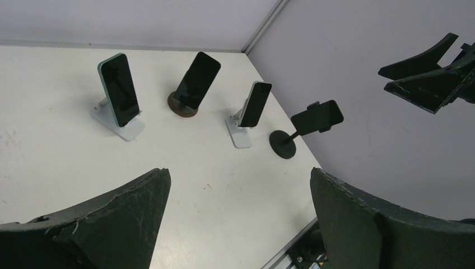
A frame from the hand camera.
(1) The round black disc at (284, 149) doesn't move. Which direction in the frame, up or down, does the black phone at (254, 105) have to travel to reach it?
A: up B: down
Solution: B
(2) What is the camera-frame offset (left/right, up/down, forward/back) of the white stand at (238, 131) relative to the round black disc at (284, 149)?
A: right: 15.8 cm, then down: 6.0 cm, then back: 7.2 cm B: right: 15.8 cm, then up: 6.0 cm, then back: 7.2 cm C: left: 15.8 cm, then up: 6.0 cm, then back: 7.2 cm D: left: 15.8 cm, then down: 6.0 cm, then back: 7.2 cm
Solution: C
